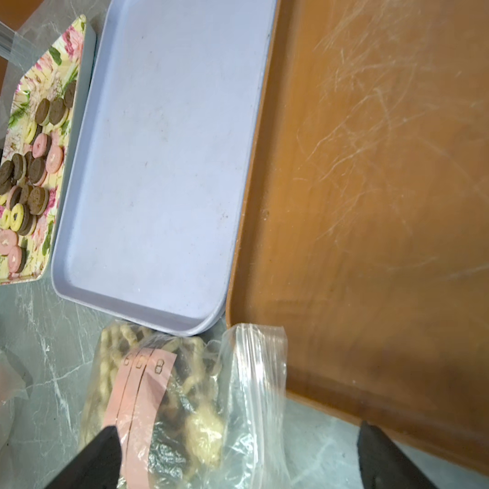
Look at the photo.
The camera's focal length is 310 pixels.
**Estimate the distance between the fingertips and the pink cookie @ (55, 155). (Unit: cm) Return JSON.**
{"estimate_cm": 38.4}

